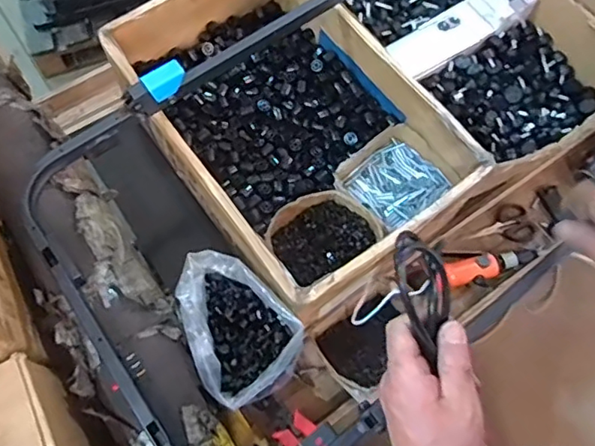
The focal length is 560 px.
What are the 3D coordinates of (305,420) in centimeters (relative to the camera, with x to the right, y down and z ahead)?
(1.0, 27.4, 80.8)

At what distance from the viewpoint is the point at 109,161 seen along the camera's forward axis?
970 mm

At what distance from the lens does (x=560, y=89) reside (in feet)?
3.182

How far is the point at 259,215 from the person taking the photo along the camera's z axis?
0.861m

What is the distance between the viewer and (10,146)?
0.731m

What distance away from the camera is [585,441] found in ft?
4.905

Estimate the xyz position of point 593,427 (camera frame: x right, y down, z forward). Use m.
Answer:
(0.745, 0.511, 1.487)

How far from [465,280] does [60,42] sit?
1431 mm

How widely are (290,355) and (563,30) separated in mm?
725

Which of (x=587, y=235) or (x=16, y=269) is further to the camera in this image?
(x=16, y=269)

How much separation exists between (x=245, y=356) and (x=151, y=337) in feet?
0.395

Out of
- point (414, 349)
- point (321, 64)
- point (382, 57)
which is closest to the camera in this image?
point (414, 349)

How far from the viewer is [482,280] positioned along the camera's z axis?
904 mm

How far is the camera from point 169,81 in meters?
0.712

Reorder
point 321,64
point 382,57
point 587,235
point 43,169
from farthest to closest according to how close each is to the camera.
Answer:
point 321,64 → point 382,57 → point 43,169 → point 587,235

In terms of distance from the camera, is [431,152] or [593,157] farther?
[593,157]

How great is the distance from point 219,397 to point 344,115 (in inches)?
19.13

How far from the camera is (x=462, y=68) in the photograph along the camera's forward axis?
95.6 cm

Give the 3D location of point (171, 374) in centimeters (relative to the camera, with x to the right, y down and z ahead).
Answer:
(-14.8, 17.5, 66.3)

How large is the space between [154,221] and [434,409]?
0.682 meters

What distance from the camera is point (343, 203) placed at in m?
0.853

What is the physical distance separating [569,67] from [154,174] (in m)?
0.757

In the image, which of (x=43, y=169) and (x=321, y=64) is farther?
(x=321, y=64)
